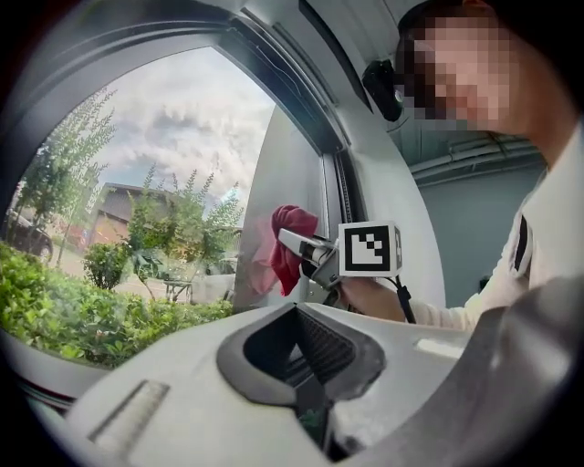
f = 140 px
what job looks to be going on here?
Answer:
Someone is wiping a window with a cloth held in a gripper tool.
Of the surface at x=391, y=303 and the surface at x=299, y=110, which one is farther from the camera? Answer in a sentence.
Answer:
The surface at x=299, y=110 lies farther out.
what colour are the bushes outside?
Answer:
green
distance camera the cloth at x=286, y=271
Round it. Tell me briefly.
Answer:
Close to 25 cm.
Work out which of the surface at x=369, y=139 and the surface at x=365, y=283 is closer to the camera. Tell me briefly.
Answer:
Looks like the surface at x=365, y=283.
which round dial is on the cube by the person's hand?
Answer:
no dial, it has a square black and white marker
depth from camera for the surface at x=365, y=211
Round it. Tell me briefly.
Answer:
About 50 cm from the camera.
